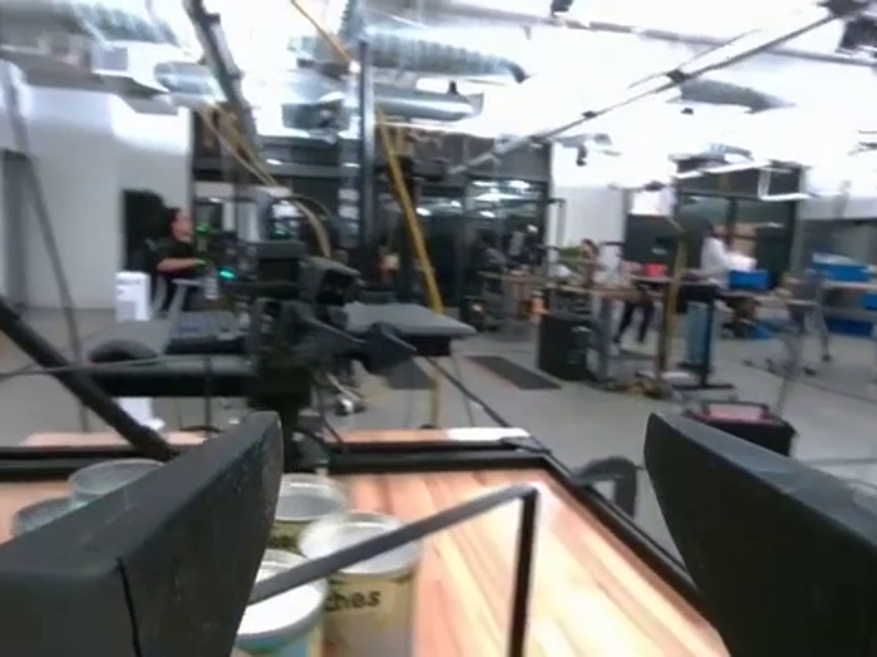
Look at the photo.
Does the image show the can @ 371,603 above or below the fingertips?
Below.

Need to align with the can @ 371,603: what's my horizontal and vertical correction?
Left 3.4 cm, down 16.9 cm.

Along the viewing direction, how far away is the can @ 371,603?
28.7 cm.

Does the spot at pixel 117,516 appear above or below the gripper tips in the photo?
Below.

